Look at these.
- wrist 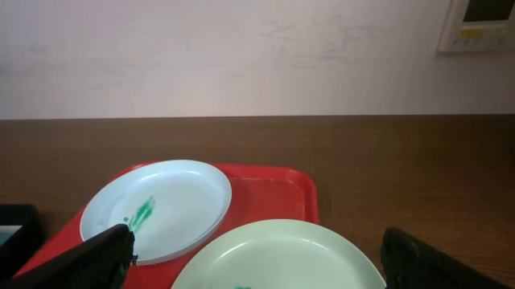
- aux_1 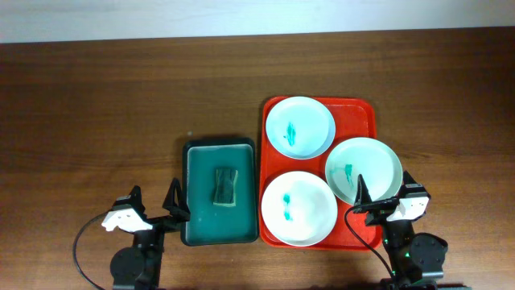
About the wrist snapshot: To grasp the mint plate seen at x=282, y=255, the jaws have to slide right.
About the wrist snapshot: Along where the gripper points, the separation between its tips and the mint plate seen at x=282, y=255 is 12.9 cm.
